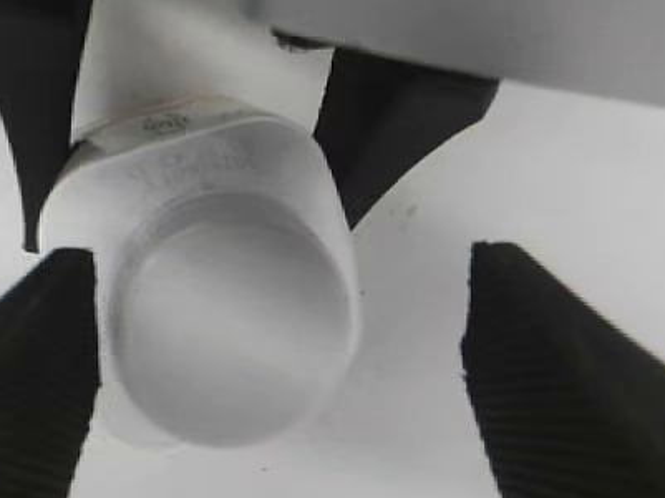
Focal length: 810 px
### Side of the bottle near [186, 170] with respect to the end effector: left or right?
Left

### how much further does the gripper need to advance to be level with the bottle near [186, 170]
Approx. 3.5 cm

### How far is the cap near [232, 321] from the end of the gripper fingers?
Approx. 1.3 cm

